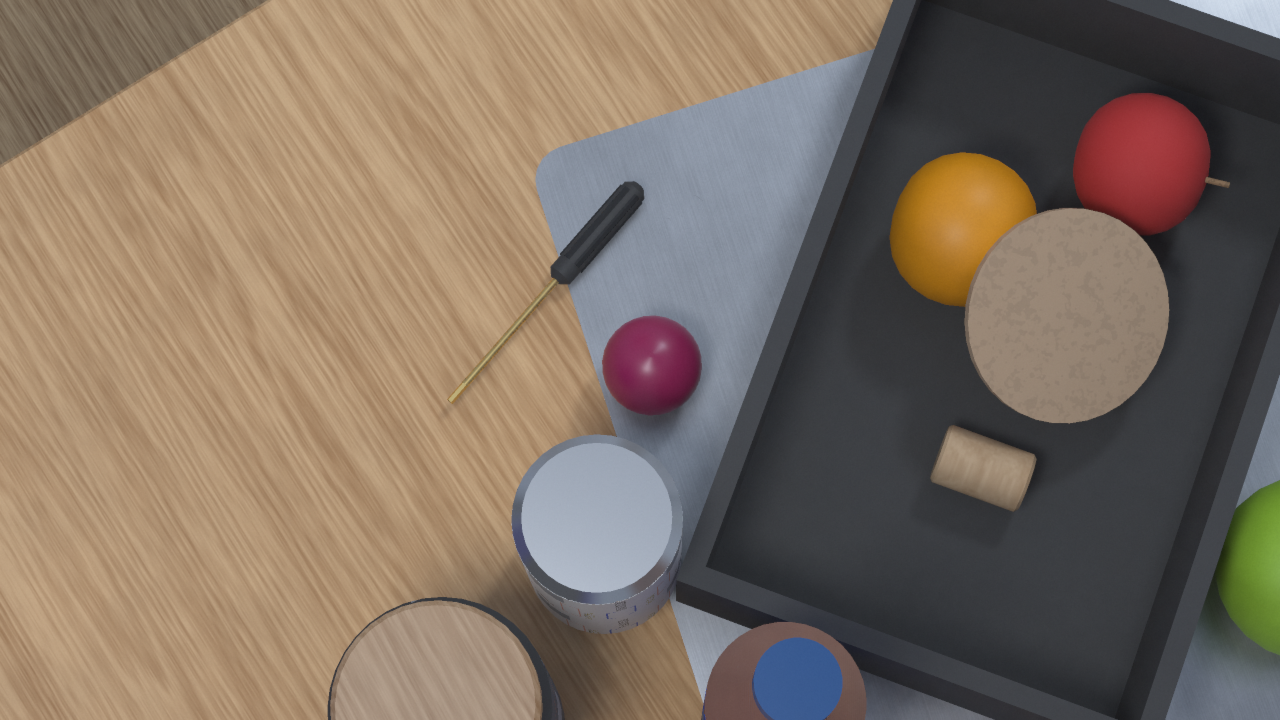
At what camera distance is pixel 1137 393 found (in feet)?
3.694

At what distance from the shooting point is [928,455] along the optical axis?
112.2 centimetres

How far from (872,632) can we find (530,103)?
29.2cm

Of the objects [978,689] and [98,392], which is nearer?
[978,689]

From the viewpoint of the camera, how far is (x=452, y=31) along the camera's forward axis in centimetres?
116.7

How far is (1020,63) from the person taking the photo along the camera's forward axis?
115.7cm

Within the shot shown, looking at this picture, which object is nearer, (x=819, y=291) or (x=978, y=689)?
(x=978, y=689)

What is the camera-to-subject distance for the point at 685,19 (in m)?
1.167

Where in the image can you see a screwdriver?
[572,260]

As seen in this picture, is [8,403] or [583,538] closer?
[583,538]

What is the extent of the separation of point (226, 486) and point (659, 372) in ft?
0.645

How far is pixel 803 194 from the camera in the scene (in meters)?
1.149

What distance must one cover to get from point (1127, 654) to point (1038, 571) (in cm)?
5.1

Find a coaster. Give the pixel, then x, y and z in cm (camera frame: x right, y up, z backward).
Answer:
(1066,315), at (17.8, 1.9, -108.6)

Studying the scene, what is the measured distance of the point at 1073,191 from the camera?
1.145 m

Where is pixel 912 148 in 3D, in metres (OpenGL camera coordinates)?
(0.120, 0.093, -1.149)

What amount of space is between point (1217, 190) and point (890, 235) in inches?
6.07

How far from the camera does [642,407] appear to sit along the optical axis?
1101mm

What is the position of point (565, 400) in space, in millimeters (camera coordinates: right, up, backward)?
(-32, -18, -1132)
